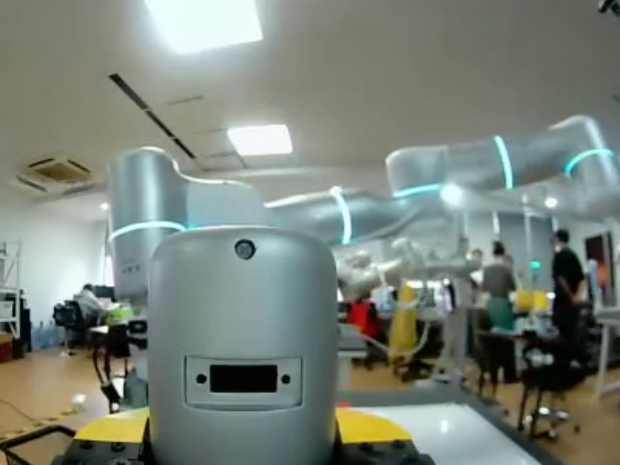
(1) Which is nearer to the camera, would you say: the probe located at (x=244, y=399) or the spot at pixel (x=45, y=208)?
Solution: the probe located at (x=244, y=399)
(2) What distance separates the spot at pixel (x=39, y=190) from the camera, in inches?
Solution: 143.6in
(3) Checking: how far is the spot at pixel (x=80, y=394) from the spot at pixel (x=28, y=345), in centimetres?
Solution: 221.1cm
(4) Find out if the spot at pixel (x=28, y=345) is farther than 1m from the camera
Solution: yes
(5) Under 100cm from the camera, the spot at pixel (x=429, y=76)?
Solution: no
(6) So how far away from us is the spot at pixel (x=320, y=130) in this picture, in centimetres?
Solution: 322.3cm
